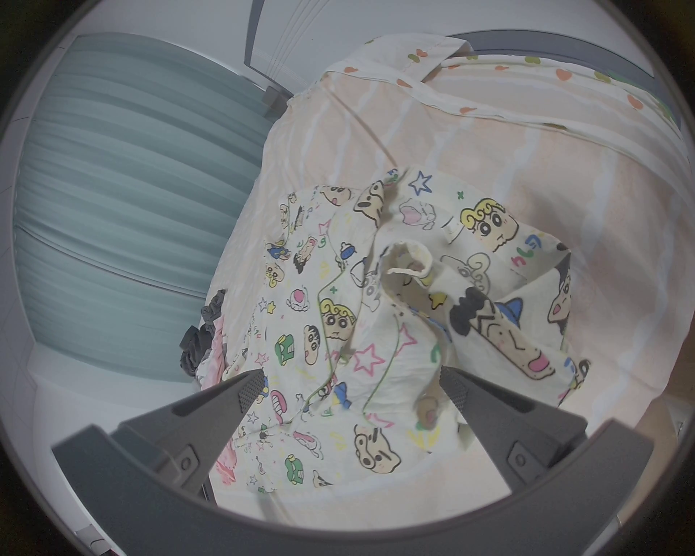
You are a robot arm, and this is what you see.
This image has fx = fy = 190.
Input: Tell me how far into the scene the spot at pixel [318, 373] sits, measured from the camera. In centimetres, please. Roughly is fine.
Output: Roughly 21 centimetres
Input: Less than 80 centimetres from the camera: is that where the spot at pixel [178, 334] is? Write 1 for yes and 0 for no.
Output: 0
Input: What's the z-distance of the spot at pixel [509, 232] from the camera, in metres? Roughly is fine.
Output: Roughly 0.10 metres
